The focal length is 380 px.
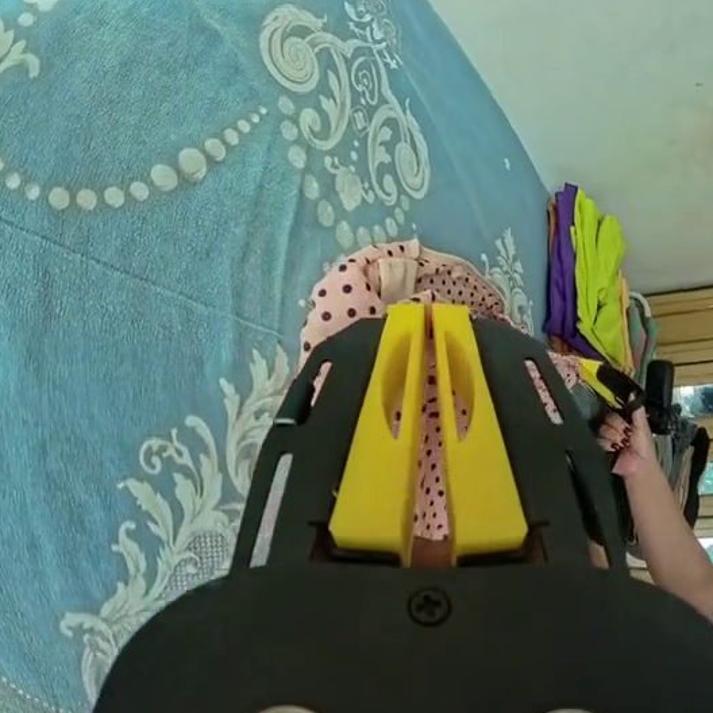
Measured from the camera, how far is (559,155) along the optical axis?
774 millimetres

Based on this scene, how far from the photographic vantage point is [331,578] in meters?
0.056

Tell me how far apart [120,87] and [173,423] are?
196mm

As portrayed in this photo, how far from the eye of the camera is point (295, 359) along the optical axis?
10.62 inches

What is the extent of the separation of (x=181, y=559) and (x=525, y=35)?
32.93 inches

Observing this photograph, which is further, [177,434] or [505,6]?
[505,6]

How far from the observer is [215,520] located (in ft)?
0.699

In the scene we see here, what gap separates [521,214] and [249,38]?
0.625 m

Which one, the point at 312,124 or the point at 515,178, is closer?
the point at 312,124

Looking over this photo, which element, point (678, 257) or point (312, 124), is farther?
point (678, 257)

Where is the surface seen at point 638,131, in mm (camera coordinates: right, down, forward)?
(646, -527, 619)

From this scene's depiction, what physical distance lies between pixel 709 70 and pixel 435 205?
0.702m

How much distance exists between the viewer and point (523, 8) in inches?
16.51

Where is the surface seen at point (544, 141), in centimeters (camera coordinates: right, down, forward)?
(43.7, -51.5, 73.2)

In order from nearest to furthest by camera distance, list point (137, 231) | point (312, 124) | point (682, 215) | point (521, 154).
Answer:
1. point (137, 231)
2. point (312, 124)
3. point (521, 154)
4. point (682, 215)

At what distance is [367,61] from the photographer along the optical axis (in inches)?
13.15

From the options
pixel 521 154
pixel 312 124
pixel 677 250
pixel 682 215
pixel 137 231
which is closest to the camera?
pixel 137 231

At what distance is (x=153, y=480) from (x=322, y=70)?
345 millimetres

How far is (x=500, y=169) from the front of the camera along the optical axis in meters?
0.601

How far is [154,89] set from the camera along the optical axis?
0.597 feet

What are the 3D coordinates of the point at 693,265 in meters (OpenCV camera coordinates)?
(1.475, -0.379, 1.198)

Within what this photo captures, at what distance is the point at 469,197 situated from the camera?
1.628 feet

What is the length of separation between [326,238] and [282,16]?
0.683ft
